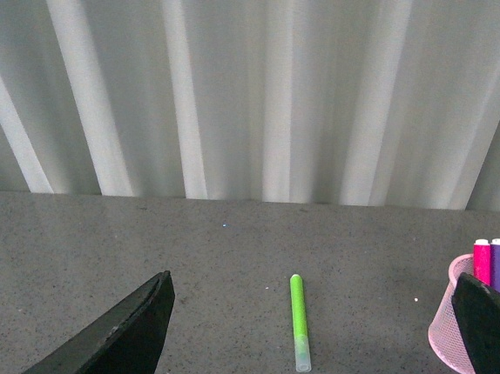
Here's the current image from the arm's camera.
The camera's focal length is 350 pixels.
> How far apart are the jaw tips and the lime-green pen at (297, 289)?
14.0 in.
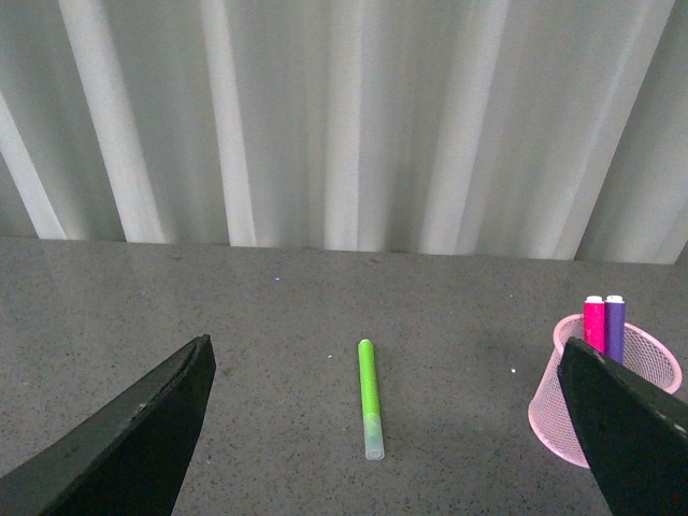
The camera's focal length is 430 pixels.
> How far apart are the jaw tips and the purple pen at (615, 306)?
12.8 in.
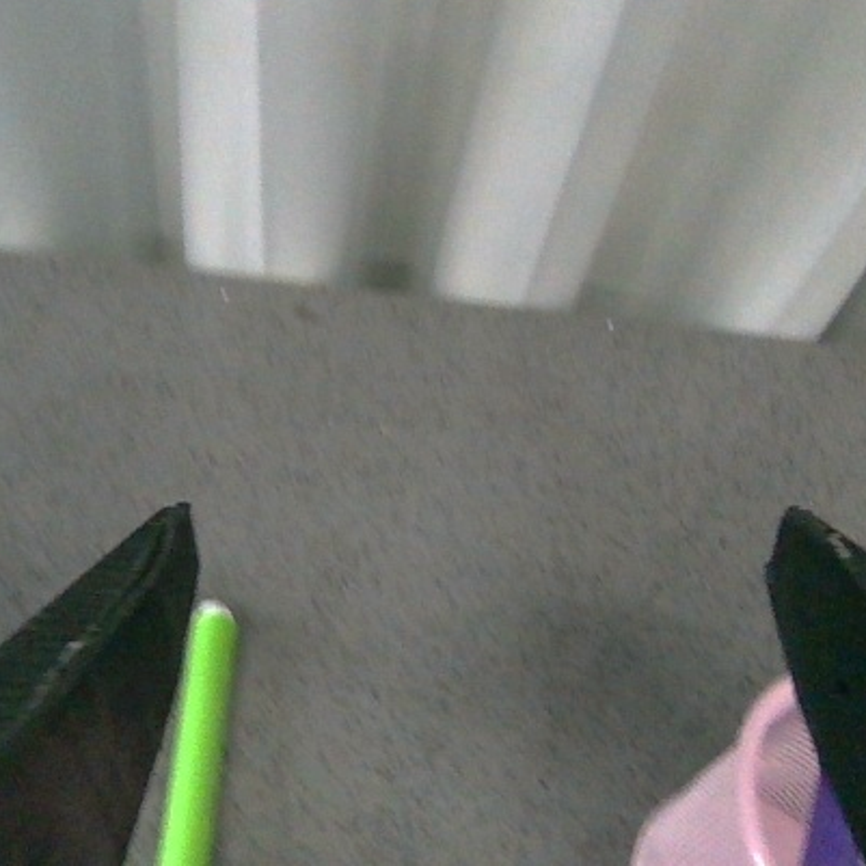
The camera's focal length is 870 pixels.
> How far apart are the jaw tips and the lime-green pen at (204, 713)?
9.5 in.
